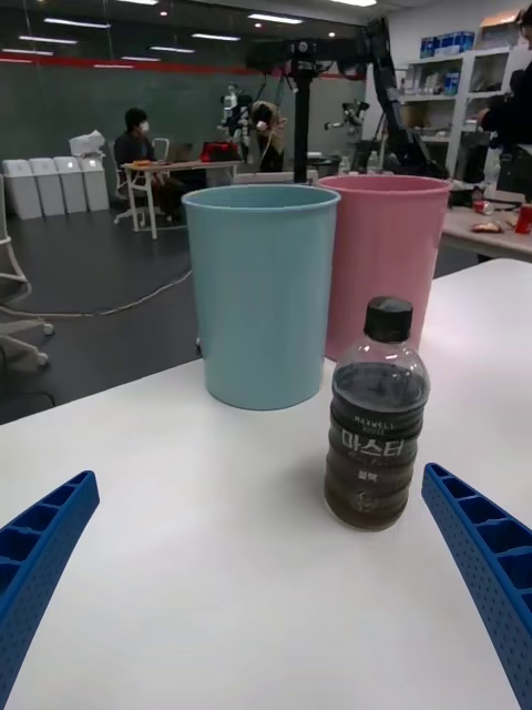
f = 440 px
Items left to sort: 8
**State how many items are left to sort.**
8 items

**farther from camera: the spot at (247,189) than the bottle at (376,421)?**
yep

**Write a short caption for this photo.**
A bottled coffee and two pastel bins stand on a white table in a robotics lab.

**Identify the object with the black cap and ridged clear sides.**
It is a plastic bottle of Maxwell House coffee.

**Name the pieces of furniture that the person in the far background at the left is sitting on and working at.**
The person is sitting on a chair at a small table.

